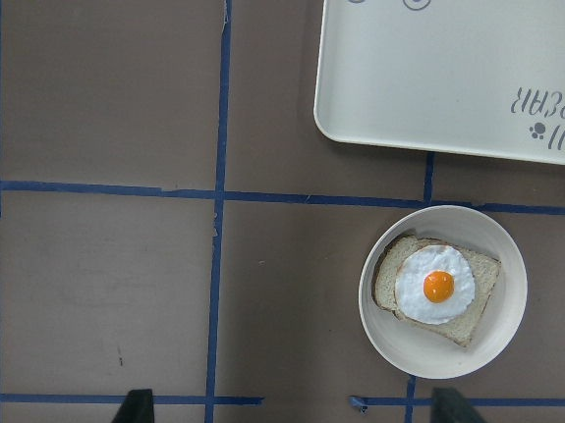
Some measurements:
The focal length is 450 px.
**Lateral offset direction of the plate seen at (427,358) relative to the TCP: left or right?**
right

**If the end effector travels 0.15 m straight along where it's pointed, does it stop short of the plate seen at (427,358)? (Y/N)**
Y

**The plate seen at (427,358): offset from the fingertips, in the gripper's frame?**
0.193 m right, 0.125 m down, 0.364 m forward

